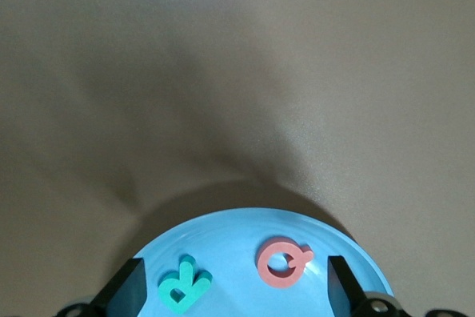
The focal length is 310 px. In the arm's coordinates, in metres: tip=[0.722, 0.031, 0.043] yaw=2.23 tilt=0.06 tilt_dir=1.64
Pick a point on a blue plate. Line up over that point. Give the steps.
Blue plate: at (240, 235)
Where the gripper would land: (237, 232)
Error right in the picture ~ 0.002 m
Error up in the picture ~ -0.003 m
Picture right, in the arm's axes = (cos(yaw), sin(yaw)) = (cos(2.23), sin(2.23)) = (-0.612, 0.790)
Picture up, in the arm's axes = (-sin(yaw), cos(yaw)) = (-0.790, -0.612)
Move = error right * picture right + error up * picture up = 0.002 * (-0.612, 0.790) + (-0.003) * (-0.790, -0.612) = (0.001, 0.003) m
Goal = tip + move = (0.722, 0.031) + (0.001, 0.003) = (0.723, 0.034) m
Length of the move = sqrt(0.001**2 + 0.003**2) = 0.003 m
Lined up to begin with (within 0.02 m)? 0.003 < 0.02, so yes
